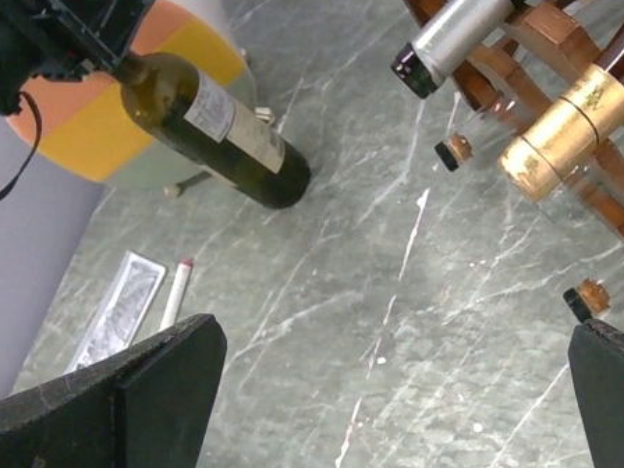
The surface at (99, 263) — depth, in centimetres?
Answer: 84.4 centimetres
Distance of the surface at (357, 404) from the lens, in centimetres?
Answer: 55.1 centimetres
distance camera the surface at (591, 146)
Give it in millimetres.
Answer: 250 millimetres
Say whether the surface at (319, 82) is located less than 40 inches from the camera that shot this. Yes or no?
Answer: yes
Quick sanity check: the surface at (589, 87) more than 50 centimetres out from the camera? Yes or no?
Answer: no
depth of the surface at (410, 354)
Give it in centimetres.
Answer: 54.0 centimetres
